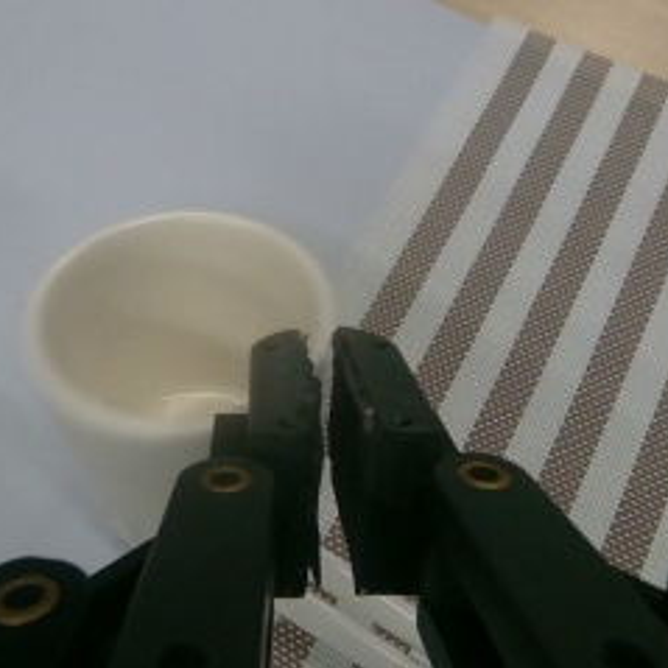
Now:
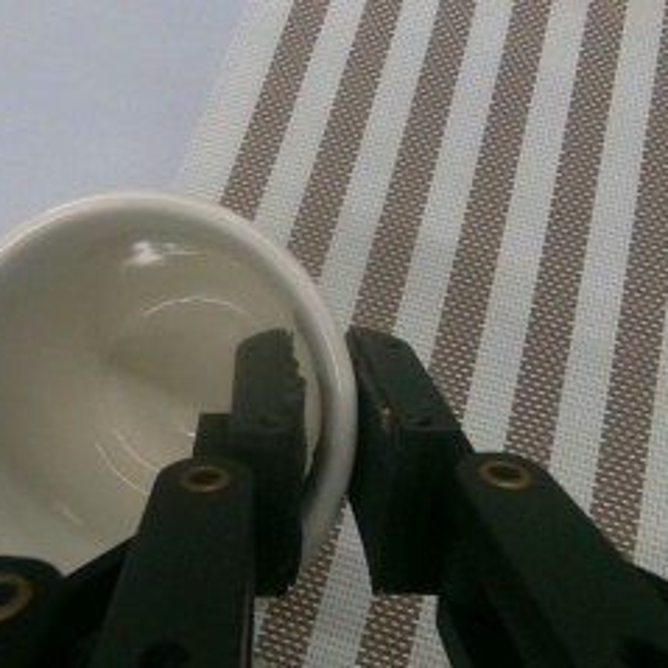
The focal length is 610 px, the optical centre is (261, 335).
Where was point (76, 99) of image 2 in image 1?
[298, 134]
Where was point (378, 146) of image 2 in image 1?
[549, 230]
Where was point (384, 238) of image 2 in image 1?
[540, 308]
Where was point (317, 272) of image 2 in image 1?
[478, 322]
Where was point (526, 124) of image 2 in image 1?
out of view
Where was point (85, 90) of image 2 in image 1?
[306, 129]
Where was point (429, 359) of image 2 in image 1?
[562, 417]
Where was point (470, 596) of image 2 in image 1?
on the gripper
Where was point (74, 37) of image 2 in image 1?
[304, 84]
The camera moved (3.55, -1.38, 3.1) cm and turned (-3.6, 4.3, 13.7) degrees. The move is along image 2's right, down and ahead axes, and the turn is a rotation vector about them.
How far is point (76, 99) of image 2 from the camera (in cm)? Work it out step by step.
Same point in image 1: (298, 134)
Lens distortion: small
Without the rotation = (298, 134) rotated by (3.6, -4.3, -13.7) degrees = (198, 93)
Disparity in x = 198 − 76 = 122 px
Pixels from centre = 198 − 261 = -63 px
Depth = (focal length × move right − pixels from centre × move ahead) ÷ disparity = (610 × 3.55 − (-63) × 3.1) ÷ 122 = (2165.5 − (-195.3)) ÷ 122 = 2360.8 ÷ 122 = 19.4 cm
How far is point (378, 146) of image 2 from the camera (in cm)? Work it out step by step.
Same point in image 1: (549, 230)
Lens distortion: small
Without the rotation = (549, 230) rotated by (3.6, -4.3, -13.7) degrees = (463, 135)
Disparity in x = 463 − 378 = 85 px
Pixels from centre = 463 − 261 = 202 px
Depth = (focal length × move right − pixels from centre × move ahead) ÷ disparity = (610 × 3.55 − 202 × 3.1) ÷ 85 = (2165.5 − 626.2) ÷ 85 = 1539.3 ÷ 85 = 18.1 cm
